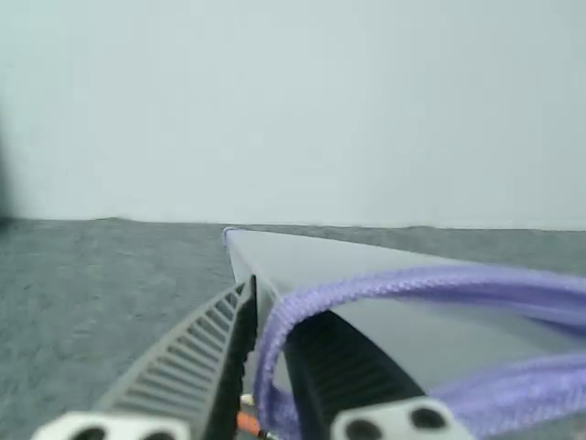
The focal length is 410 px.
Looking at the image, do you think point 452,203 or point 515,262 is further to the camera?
point 452,203

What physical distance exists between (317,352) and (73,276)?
1.270ft

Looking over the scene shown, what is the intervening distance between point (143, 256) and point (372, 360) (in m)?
0.405

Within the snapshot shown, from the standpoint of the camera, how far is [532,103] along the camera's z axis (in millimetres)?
540

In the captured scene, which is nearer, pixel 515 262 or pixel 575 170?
pixel 515 262

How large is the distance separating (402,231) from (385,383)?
0.513 m

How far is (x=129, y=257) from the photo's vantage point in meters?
0.452

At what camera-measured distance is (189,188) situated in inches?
19.91

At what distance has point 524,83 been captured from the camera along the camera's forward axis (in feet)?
1.717

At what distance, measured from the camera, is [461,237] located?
1.928 ft

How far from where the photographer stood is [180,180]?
0.498 m

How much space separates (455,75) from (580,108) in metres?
0.203

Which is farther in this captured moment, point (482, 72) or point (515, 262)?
point (515, 262)

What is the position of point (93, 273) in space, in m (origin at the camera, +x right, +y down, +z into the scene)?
(-0.201, 0.054, 0.423)

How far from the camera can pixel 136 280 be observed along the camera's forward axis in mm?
423

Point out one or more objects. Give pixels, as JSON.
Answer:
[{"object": "pouch", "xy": [366, 271]}]

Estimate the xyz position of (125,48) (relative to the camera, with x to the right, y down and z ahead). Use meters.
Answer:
(-0.168, -0.174, 0.421)

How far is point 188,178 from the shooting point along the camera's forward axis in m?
0.499
